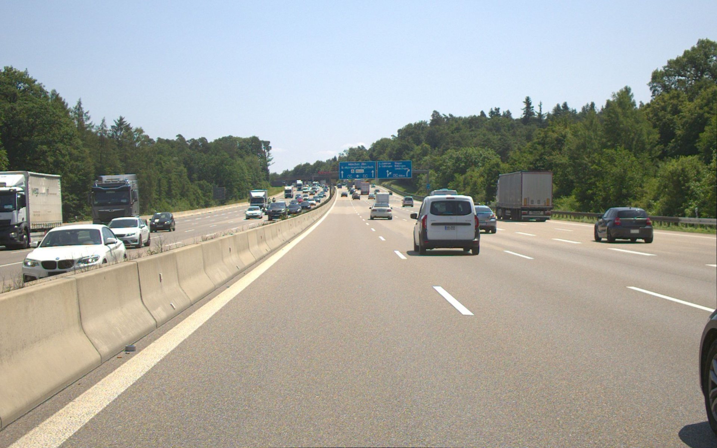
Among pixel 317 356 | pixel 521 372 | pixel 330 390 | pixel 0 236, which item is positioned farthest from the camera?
pixel 0 236

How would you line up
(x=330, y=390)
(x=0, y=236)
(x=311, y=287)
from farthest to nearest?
(x=0, y=236), (x=311, y=287), (x=330, y=390)

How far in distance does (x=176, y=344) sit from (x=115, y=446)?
566 centimetres

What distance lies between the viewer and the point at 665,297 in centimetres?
2084

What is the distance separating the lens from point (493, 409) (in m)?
9.53

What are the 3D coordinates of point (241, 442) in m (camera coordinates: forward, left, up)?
(8.09, 0.73, -1.40)

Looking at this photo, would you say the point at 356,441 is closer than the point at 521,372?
Yes

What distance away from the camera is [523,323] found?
16.4 metres

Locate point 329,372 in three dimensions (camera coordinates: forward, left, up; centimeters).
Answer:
(1156, 24, -138)

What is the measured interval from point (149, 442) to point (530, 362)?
202 inches

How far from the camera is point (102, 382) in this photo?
35.4 ft

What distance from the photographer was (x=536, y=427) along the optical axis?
884cm

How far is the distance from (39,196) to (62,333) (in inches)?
2283

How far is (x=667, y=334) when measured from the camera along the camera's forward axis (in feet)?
49.2

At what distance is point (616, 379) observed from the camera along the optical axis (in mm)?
11087

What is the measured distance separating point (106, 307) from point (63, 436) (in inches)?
176

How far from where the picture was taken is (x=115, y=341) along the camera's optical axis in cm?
1255

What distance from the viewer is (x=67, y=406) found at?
378 inches

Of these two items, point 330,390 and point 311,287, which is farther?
point 311,287

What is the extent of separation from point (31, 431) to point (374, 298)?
39.0ft

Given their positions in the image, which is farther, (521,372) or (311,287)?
(311,287)

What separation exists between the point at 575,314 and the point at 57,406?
967 centimetres

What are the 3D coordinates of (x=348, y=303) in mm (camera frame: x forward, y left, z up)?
(19266, 105, -1262)
